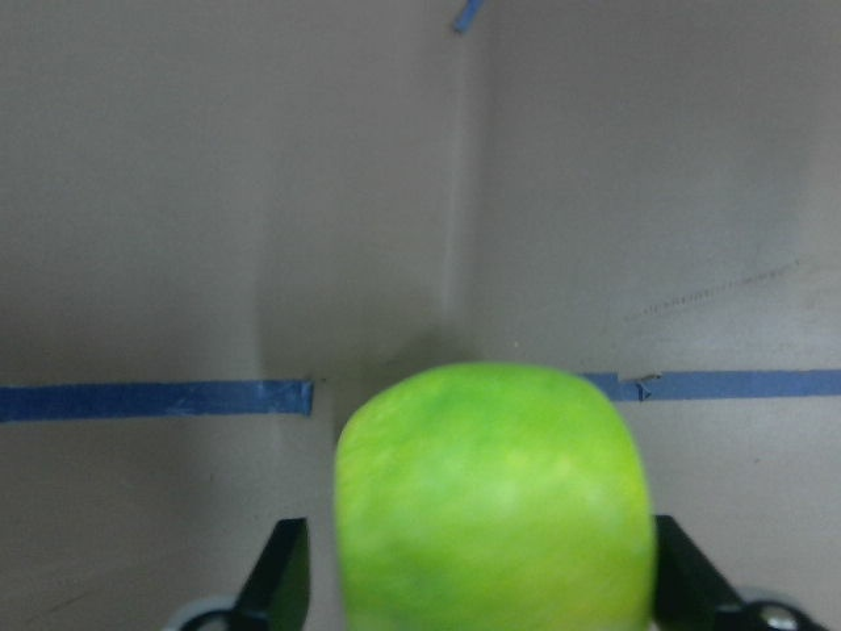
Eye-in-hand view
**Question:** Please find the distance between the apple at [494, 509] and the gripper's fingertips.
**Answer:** 0.8 inches

